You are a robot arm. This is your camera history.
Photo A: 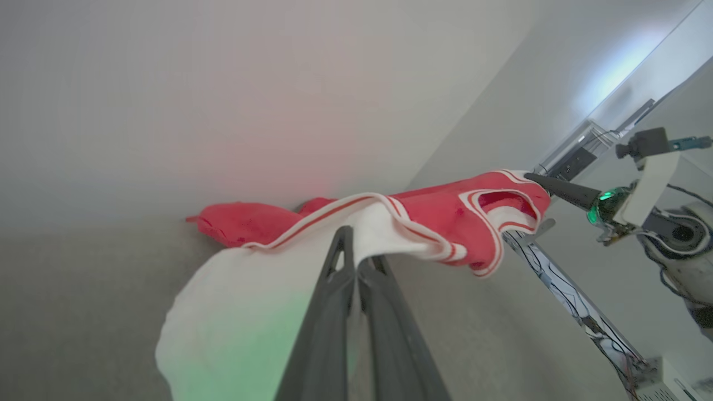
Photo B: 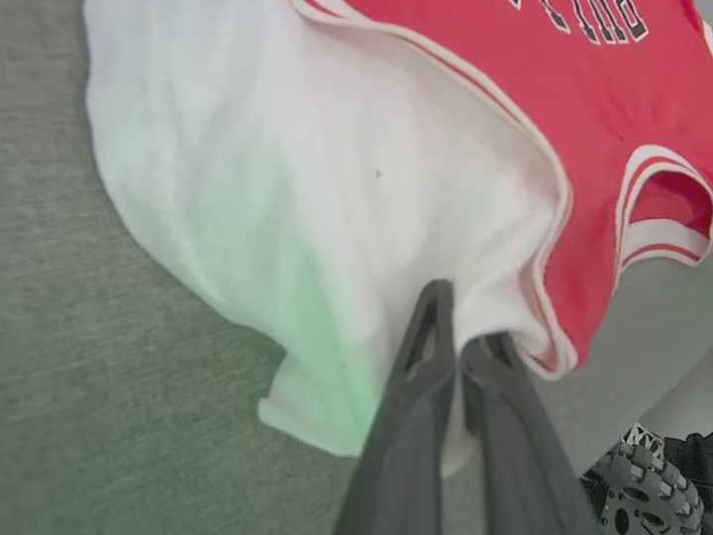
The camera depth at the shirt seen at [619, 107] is 20.8 cm.
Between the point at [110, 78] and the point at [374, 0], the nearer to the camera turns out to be the point at [110, 78].
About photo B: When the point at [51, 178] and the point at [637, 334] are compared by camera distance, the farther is the point at [637, 334].
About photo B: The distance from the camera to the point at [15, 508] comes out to 12.4 cm.
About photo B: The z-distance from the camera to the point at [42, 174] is 13.0 cm.
